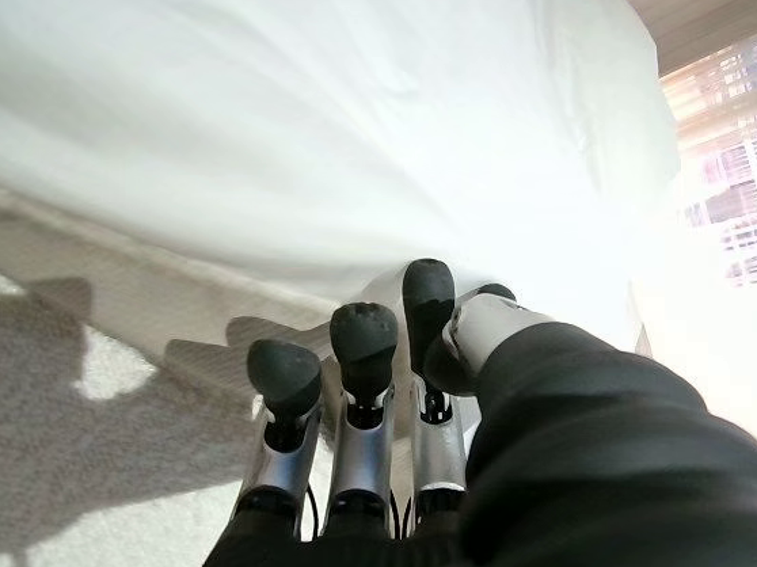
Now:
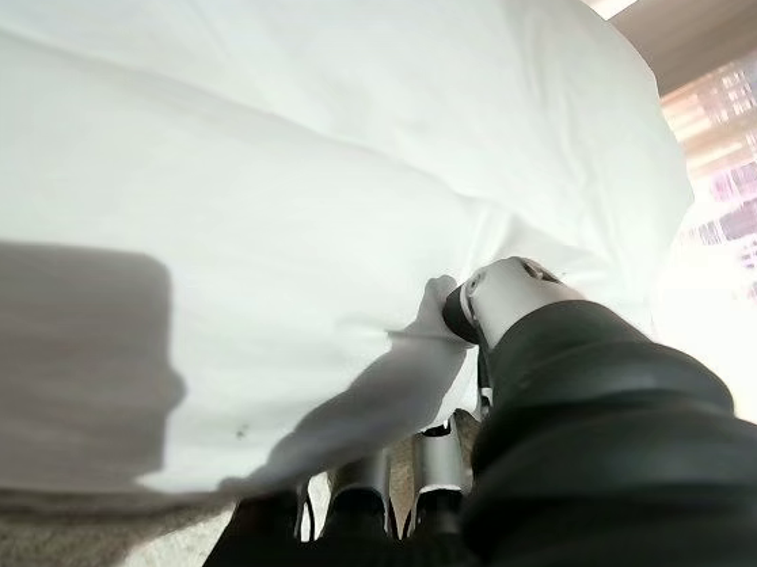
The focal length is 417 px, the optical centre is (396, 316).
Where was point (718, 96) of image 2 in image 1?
[714, 79]
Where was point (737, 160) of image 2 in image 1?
[727, 143]
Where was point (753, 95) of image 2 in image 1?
[748, 79]
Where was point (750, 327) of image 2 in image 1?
[725, 307]
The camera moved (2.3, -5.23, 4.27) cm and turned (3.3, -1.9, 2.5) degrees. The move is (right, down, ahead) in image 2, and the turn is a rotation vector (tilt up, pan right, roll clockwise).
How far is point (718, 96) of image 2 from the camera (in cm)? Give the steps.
Match in image 1: (714, 79)
Lens distortion: small
With the camera's turn undone = (714, 79) rotated by (-3.3, 1.9, -2.5) degrees = (716, 91)
Shift in y = 91 − 96 = -5 px, too small to triangulate
Depth ≈ 205.2 cm
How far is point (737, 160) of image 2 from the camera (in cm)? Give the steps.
Match in image 1: (727, 143)
Lens distortion: small
With the camera's turn undone = (727, 143) rotated by (-3.3, 1.9, -2.5) degrees = (735, 152)
Shift in y = 152 − 160 = -8 px, too small to triangulate
Depth ≈ 201.9 cm
